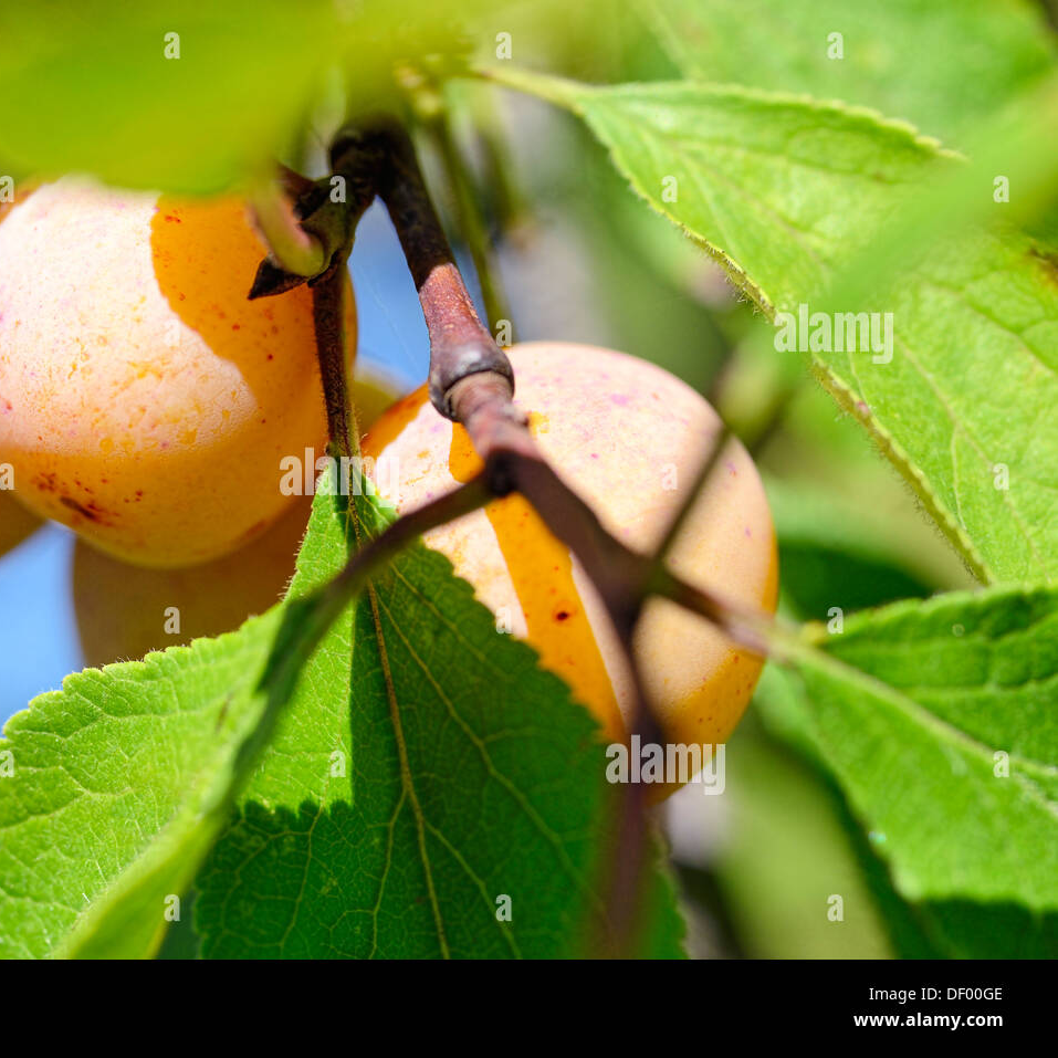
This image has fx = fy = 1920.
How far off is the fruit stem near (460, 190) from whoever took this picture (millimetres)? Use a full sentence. From the lens, the fruit stem near (460, 190) is about 149 millimetres away.
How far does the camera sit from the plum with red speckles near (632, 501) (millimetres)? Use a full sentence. The plum with red speckles near (632, 501) lies at roughly 108 millimetres from the camera.
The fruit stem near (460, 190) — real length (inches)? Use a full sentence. At full length, the fruit stem near (460, 190) measures close to 0.8 inches.
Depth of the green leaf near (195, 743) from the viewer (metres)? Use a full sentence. The depth of the green leaf near (195, 743) is 0.101 metres.
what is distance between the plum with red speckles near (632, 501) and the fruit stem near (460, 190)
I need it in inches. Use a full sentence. Measured in 3D, the distance from the plum with red speckles near (632, 501) to the fruit stem near (460, 190) is 1.9 inches.
